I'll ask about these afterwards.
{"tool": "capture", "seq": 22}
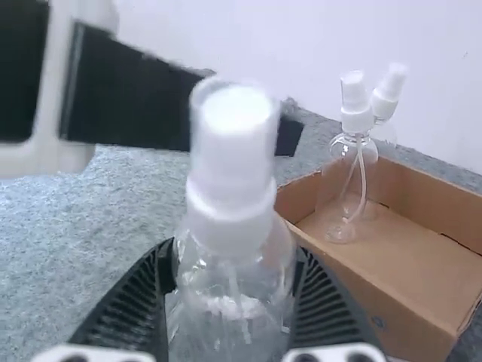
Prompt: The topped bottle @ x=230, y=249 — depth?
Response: Roughly 10 centimeters.

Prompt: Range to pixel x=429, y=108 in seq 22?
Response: Roughly 44 centimeters.

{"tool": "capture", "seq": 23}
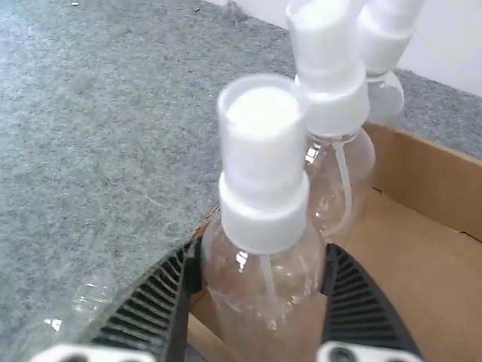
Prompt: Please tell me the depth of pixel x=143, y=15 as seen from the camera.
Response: Roughly 40 centimeters.

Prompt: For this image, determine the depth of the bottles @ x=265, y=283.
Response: Roughly 11 centimeters.

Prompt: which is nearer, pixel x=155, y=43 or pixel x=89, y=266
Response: Pixel x=89, y=266.

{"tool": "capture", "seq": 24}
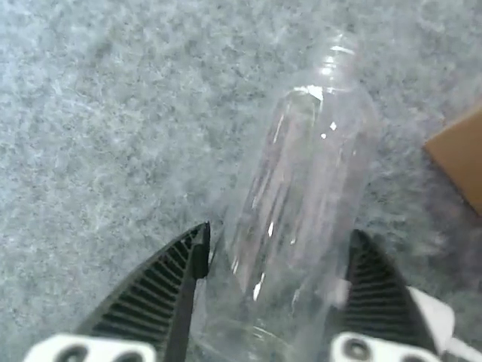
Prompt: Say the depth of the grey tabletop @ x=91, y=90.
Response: Roughly 15 centimeters.

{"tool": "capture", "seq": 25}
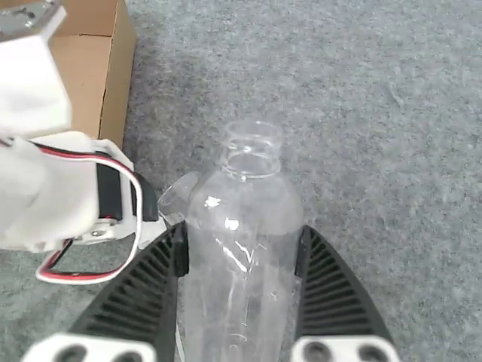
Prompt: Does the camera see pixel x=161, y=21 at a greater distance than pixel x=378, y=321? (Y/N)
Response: Y.

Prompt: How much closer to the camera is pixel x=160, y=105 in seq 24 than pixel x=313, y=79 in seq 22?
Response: 40 centimeters.

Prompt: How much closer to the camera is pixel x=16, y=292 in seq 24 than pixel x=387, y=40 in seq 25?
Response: 23 centimeters.

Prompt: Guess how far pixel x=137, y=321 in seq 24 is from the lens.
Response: Roughly 8 centimeters.

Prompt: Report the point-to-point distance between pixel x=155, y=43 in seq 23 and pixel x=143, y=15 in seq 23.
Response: Roughly 7 centimeters.

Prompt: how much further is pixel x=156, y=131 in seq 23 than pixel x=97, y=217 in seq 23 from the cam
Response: Roughly 5 centimeters.

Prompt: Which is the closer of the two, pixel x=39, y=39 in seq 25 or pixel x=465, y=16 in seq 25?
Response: Pixel x=39, y=39 in seq 25.

